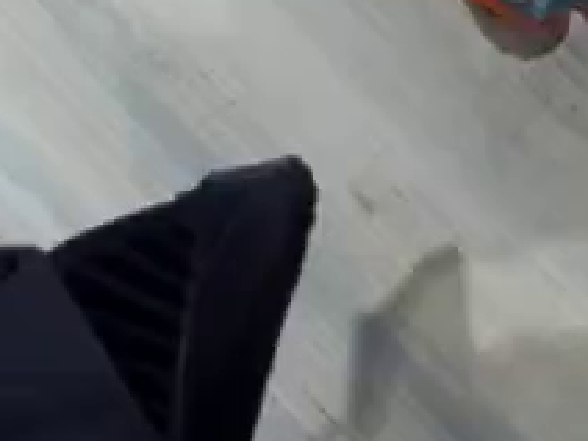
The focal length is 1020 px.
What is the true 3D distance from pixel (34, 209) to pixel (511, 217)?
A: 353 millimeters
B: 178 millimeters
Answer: B
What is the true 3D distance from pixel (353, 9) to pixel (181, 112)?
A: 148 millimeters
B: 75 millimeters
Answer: B
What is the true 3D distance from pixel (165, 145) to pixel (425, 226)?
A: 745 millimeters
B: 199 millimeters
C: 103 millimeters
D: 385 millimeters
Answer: C
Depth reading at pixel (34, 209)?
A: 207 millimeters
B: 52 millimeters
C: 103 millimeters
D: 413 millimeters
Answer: D
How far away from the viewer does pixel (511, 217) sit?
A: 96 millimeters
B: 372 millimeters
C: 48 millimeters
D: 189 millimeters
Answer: B
